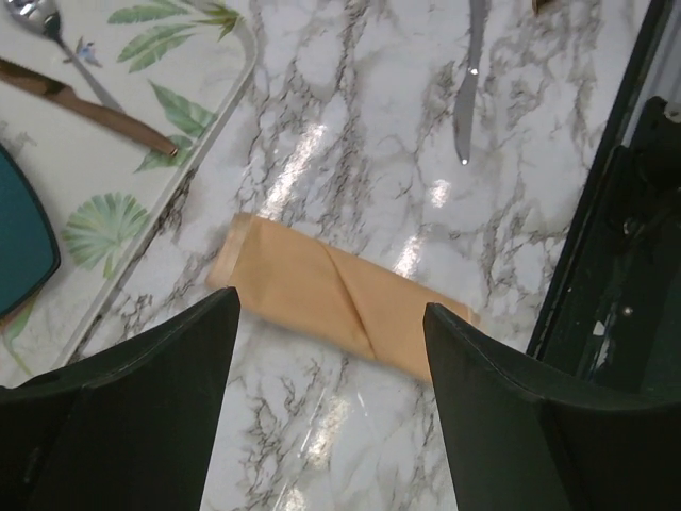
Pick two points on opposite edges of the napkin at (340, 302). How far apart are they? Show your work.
True span ≈ 7.8 cm
Edges: (325, 339), (359, 259)
Span in pixels = √((359 - 325)² + (339 - 259)²) = 87 px
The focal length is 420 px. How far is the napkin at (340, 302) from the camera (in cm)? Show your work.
Depth = focal length × true span / span in pixels = 420 × 7.8 / 87 = 37.7 cm
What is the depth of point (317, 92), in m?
0.42
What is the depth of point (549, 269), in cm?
45.7
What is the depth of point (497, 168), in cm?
46.1
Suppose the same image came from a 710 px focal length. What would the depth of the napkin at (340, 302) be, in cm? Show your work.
Depth = focal length × true span / span in pixels = 710 × 7.8 / 87 = 63.7 cm
